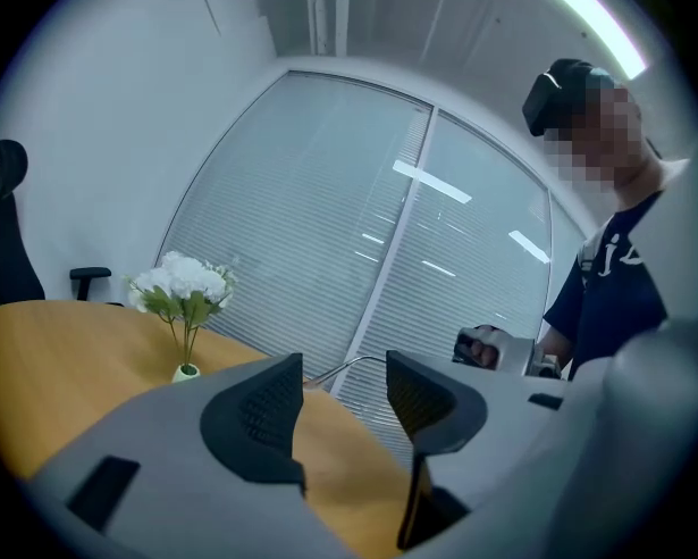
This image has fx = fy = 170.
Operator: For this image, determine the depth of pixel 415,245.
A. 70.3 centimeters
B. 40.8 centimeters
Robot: A
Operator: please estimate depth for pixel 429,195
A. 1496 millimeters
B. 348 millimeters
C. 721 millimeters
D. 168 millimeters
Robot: C
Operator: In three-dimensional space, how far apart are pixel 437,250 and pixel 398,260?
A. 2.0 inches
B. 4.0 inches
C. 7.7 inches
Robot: C
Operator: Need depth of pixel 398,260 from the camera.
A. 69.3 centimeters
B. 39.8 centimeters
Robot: A
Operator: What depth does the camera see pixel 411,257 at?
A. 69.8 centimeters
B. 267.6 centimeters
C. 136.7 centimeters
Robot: A
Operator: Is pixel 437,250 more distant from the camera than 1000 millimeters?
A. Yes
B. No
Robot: B
